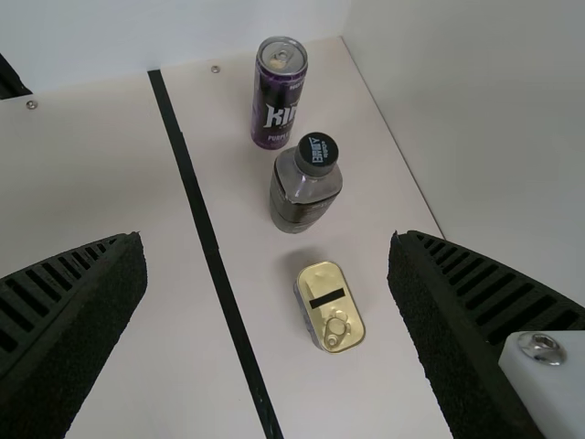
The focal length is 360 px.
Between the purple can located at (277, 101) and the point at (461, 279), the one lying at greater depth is the purple can located at (277, 101).
